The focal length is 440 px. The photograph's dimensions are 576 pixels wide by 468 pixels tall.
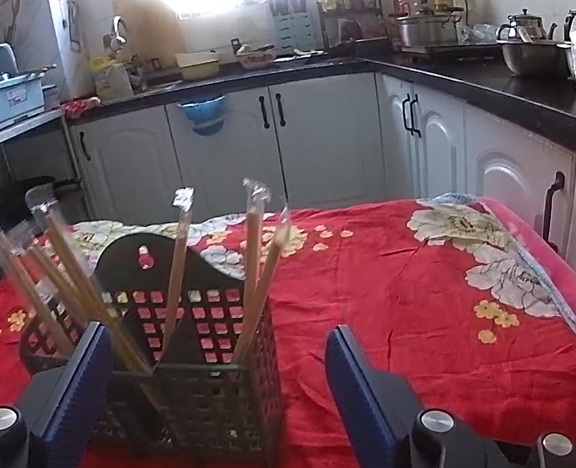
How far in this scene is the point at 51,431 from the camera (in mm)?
69

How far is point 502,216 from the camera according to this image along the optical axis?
60.8cm

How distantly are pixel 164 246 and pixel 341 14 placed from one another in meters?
1.960

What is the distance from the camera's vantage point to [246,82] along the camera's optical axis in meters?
1.591

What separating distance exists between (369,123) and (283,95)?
0.353 m

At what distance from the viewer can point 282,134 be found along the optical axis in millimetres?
1674

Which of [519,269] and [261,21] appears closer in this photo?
[519,269]

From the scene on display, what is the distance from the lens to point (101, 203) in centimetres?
177.6

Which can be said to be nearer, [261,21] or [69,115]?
[69,115]

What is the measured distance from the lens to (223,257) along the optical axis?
561 mm

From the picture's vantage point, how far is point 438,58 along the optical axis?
1125mm

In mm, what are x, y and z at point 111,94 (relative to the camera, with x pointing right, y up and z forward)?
(-838, 678, 1919)

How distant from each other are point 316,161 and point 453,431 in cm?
168.2

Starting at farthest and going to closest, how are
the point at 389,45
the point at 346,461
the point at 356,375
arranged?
the point at 389,45, the point at 346,461, the point at 356,375

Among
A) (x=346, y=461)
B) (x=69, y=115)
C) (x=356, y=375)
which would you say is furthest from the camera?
(x=69, y=115)

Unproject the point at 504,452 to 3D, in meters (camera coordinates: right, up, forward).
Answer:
(0.045, -0.043, 0.072)

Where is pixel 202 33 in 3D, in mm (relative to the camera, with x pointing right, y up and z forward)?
(-405, 1010, 2022)

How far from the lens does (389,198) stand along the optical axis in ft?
5.774

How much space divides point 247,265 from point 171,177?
160.5 centimetres

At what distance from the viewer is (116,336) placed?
277mm

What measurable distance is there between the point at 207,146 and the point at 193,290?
144.7 centimetres

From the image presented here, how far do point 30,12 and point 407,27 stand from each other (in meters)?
1.680

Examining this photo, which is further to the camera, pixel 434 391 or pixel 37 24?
pixel 37 24
